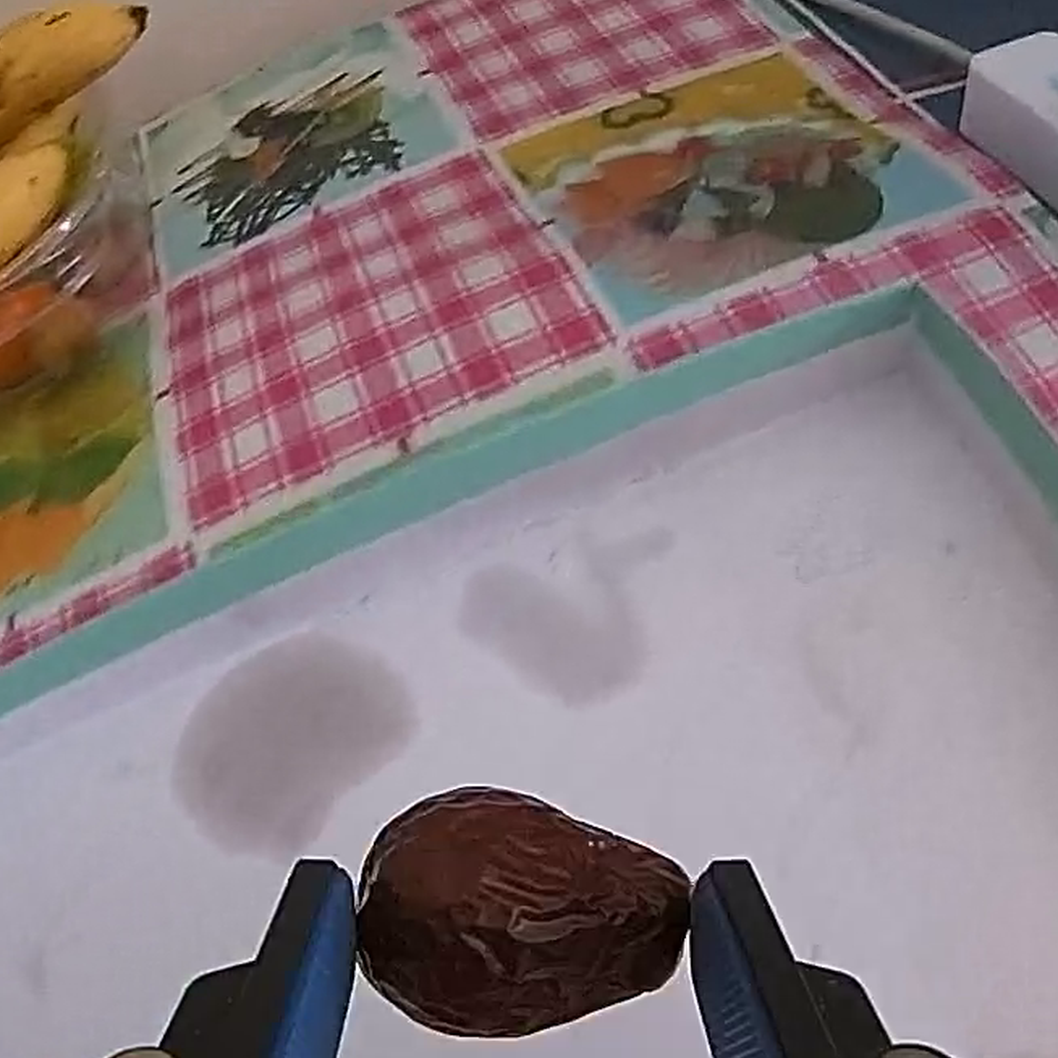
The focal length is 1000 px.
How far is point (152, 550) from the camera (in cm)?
25.9
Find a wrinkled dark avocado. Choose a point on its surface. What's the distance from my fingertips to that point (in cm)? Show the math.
Where the fingertips would meet: pixel (521, 907), depth ≈ 12.9 cm
Wrinkled dark avocado: pixel (523, 939), depth ≈ 11.0 cm
Ahead = object depth − fingertip depth = 11.0 − 12.9 = -1.9 cm
Right of the fingertips ≈ 0.0 cm
Down from the fingertips ≈ -0.2 cm
Straight-line distance = √(ahead² + right² + down²) = √((-1.9)² + 0.0² + (-0.2)²) = 1.9 cm
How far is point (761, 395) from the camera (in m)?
0.224
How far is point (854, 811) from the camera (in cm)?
19.1
